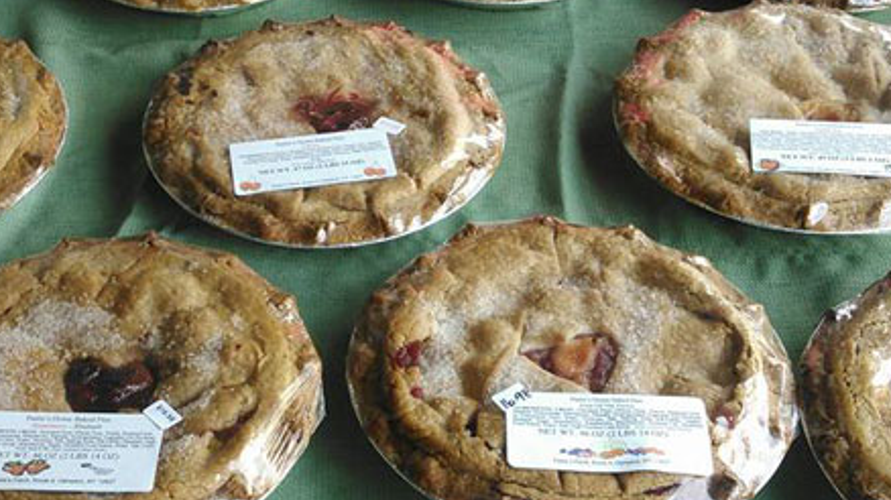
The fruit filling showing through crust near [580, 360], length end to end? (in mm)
It comes to about 50 millimetres.
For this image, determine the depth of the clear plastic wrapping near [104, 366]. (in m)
Around 0.772 metres.
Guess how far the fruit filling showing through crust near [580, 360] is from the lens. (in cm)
Estimated at 76.5 centimetres.
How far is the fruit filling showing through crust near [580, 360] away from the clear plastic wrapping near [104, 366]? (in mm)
Close to 256 millimetres.
